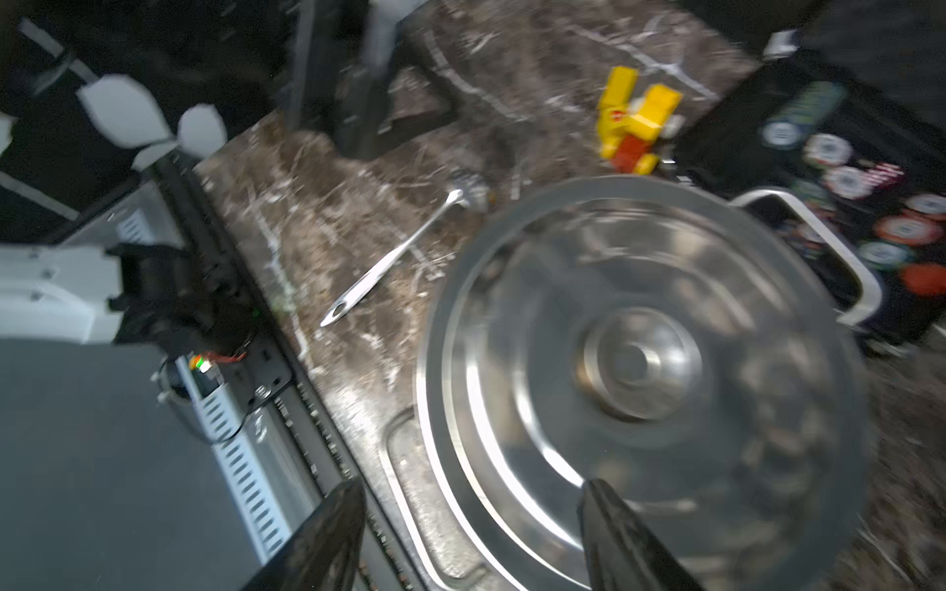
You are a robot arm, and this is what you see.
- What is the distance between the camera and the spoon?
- 41.7 cm
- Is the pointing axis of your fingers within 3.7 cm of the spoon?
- Yep
